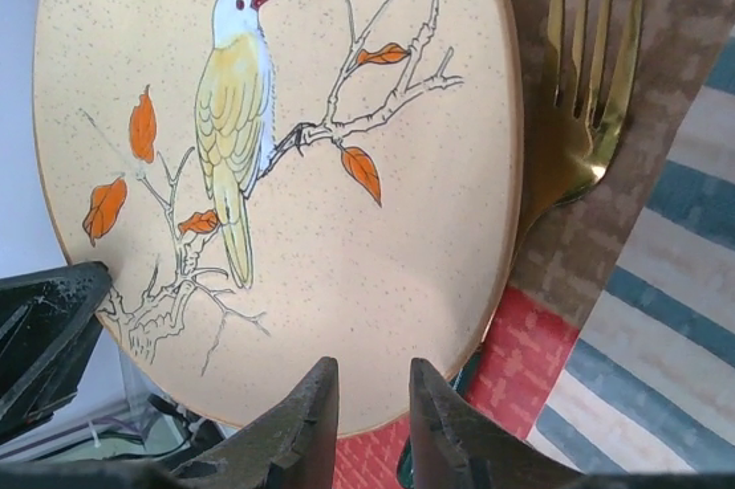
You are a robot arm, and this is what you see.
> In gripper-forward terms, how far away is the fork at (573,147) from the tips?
About 3 cm
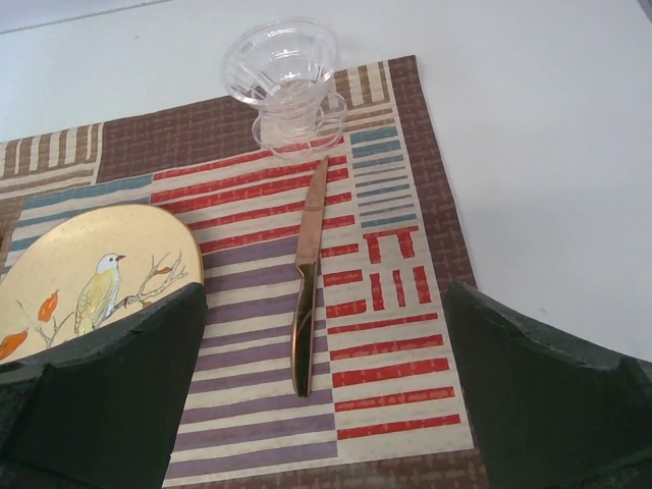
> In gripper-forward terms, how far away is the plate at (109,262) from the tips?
About 13 cm
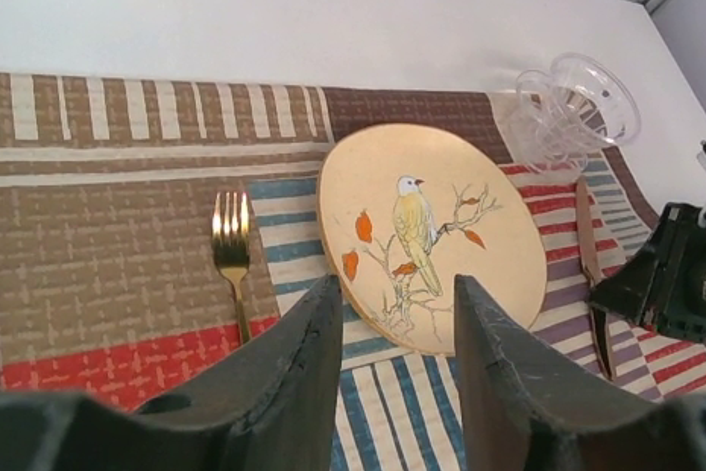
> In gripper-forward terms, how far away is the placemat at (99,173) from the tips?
About 18 cm
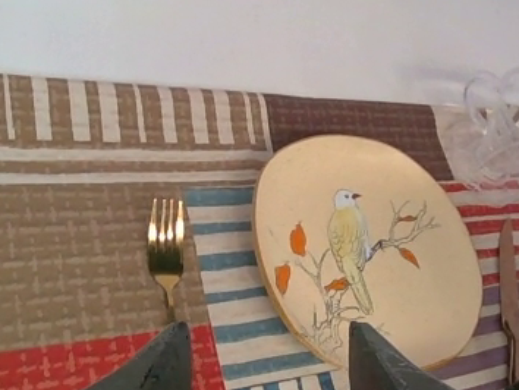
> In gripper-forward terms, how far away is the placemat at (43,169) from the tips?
About 21 cm
